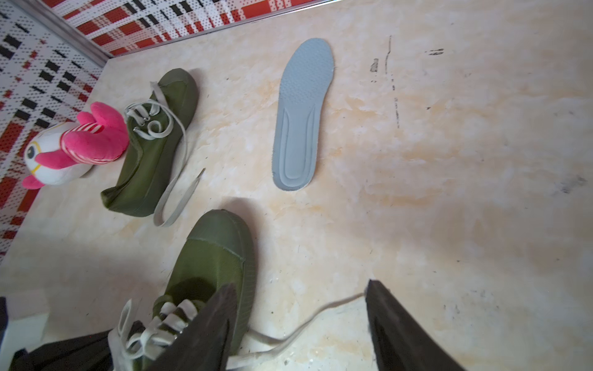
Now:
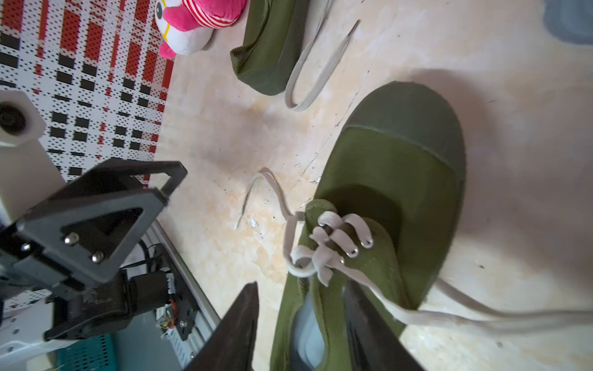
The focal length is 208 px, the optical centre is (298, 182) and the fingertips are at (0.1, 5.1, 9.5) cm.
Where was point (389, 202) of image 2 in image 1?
[210, 286]
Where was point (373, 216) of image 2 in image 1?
[200, 297]
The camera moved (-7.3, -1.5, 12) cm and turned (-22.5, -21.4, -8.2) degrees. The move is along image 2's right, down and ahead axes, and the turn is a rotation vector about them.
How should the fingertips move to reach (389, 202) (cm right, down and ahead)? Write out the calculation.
In image 1: (210, 286)
Lens distortion: small
With the camera's turn undone = (210, 286) rotated by (22.5, 21.4, 8.2) degrees = (291, 186)
Parallax in x = 291 - 389 = -98 px
Pixels from centre = 291 - 298 = -7 px
Depth = (focal length * move right - pixels from centre * move ahead) / parallax = (208 * (-7.3) - (-7) * 12) / (-98) = (-1518.4 - (-84)) / (-98) = -1434.4 / (-98) = 14.6 cm
Right of the camera = (x - centre x) * depth / focal length = (389 - 298) * 14.6 / 208 = 6.4 cm
Down from the camera = (y - centre y) * depth / focal length = (202 - 182) * 14.6 / 208 = 1.4 cm
Offset = (right, down, depth) - fingertips = (6.4, 1.4, 14.6) - (0.1, 5.1, 9.5) = (6.3, -3.7, 5.1) cm
Would the fingertips close on that exact spot? no
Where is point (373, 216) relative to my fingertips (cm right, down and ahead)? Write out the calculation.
In image 1: (200, 297)
Lens distortion: small
With the camera's turn undone = (200, 297) rotated by (22.5, 21.4, 8.2) degrees = (283, 192)
Parallax in x = 283 - 373 = -90 px
Pixels from centre = 283 - 298 = -15 px
Depth = (focal length * move right - pixels from centre * move ahead) / parallax = (208 * (-7.3) - (-15) * 12) / (-90) = (-1518.4 - (-180)) / (-90) = -1338.4 / (-90) = 14.9 cm
Right of the camera: about 5.4 cm
Down from the camera: about 2.2 cm
Offset = (right, down, depth) - fingertips = (5.4, 2.2, 14.9) - (0.1, 5.1, 9.5) = (5.3, -2.9, 5.4) cm
Would the fingertips close on that exact spot? no
